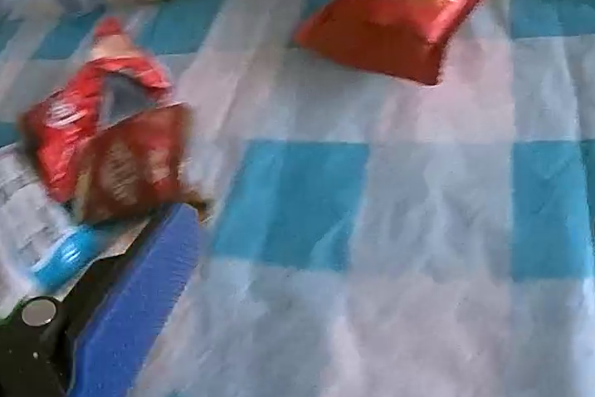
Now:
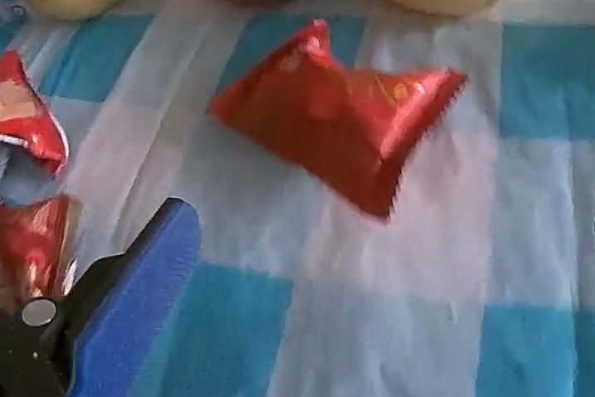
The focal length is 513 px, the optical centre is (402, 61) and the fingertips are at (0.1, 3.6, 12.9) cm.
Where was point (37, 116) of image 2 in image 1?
[142, 58]
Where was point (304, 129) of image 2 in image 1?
[371, 38]
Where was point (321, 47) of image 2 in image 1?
out of view
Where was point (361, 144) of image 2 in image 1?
[414, 38]
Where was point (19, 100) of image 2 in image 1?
[125, 49]
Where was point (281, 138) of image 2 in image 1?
[352, 50]
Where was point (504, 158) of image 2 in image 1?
[516, 51]
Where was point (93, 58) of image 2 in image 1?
[179, 24]
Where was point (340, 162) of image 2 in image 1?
[399, 55]
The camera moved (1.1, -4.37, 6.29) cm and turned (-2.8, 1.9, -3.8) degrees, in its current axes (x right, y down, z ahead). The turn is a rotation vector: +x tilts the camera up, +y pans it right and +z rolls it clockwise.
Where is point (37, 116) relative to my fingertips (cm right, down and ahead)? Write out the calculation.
In image 1: (142, 58)
Lens distortion: too large to triangulate
Depth by eye: about 16.4 cm
Right of the camera: about -14.4 cm
Down from the camera: about 2.2 cm
Offset = (right, down, depth) - fingertips = (-14.4, 2.2, 16.4) - (0.1, 3.6, 12.9) = (-14.5, -1.4, 3.5) cm
Would the fingertips close on that exact spot? no
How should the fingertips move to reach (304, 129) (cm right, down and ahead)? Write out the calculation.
In image 1: (371, 38)
Lens distortion: small
With the camera's turn undone = (371, 38) rotated by (2.8, -1.9, 3.8) degrees = (356, 10)
Parallax in y = 10 - 129 = -119 px
Pixels from centre = 10 - 61 = -51 px
Depth = (focal length * move down - pixels from centre * move ahead) / parallax = (513 * (-4.37) - (-51) * 6.29) / (-119) = (-2241.81 - (-320.79)) / (-119) = -1921.02 / (-119) = 16.1 cm
Right of the camera = (x - centre x) * depth / focal length = (304 - 402) * 16.1 / 513 = -3.1 cm
Down from the camera = (y - centre y) * depth / focal length = (129 - 61) * 16.1 / 513 = 2.1 cm
Offset = (right, down, depth) - fingertips = (-3.1, 2.1, 16.1) - (0.1, 3.6, 12.9) = (-3.2, -1.5, 3.2) cm
Would the fingertips close on that exact spot? no
